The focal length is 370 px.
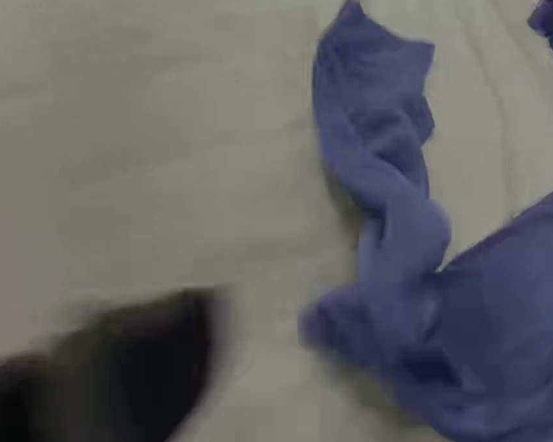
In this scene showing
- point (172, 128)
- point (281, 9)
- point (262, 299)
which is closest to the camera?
point (262, 299)

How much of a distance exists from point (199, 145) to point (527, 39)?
0.310m

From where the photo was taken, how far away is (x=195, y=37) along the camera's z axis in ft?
0.921

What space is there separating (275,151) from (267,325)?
0.100 meters

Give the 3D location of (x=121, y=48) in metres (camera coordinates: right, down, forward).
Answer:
(-0.141, -0.132, 0.281)

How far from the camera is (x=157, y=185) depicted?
0.214 meters

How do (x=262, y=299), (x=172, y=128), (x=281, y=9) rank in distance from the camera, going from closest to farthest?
(x=262, y=299) → (x=172, y=128) → (x=281, y=9)

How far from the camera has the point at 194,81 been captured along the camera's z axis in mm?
254

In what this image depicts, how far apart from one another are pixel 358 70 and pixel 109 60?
0.674 feet

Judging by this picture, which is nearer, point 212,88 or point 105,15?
point 212,88

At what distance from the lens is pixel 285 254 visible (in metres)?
0.189

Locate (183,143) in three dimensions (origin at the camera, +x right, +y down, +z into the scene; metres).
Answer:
(-0.059, -0.045, 0.227)

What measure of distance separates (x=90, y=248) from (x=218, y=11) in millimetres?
228

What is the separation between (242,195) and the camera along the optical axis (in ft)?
0.678

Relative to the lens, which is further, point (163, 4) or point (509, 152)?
point (163, 4)

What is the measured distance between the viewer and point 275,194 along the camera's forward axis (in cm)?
20.5

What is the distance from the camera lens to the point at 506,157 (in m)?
0.201

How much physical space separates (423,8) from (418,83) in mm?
124

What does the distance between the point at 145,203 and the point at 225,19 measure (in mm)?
183

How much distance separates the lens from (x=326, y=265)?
0.183 m

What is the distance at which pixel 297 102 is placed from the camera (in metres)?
0.237

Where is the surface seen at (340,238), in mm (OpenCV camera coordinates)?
(32, 9, 189)

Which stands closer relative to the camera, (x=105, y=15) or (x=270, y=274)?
(x=270, y=274)
